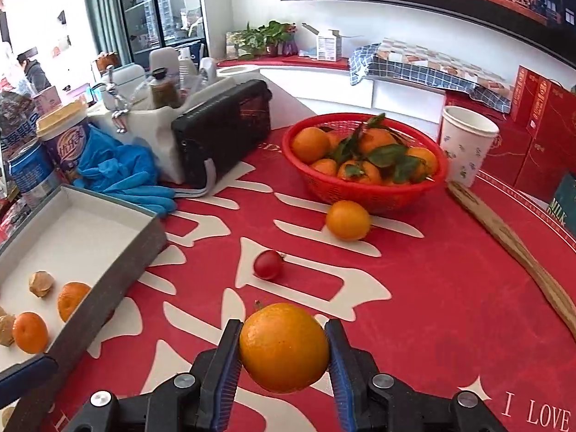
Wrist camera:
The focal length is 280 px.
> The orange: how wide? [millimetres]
32 millimetres.
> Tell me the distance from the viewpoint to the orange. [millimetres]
92 millimetres.
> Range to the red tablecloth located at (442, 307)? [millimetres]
189 millimetres.
